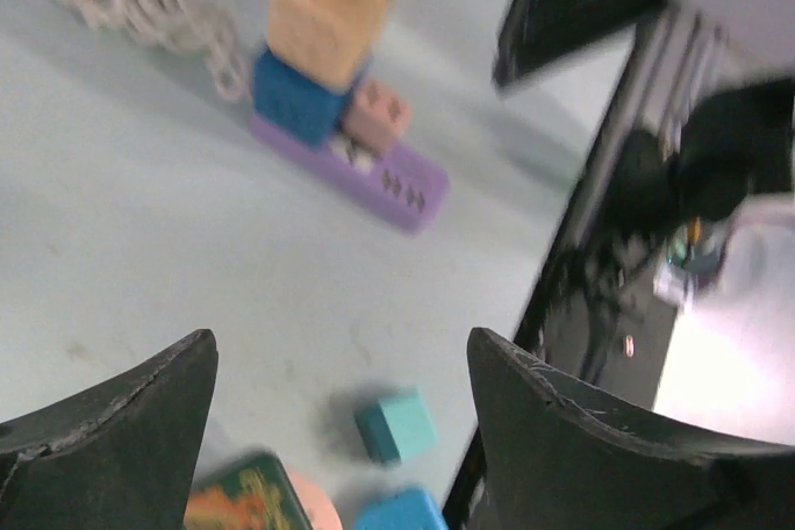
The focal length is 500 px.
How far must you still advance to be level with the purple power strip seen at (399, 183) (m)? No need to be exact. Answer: 0.22
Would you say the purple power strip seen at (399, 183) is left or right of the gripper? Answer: right
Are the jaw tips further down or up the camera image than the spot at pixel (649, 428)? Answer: up
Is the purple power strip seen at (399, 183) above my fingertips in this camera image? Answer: yes
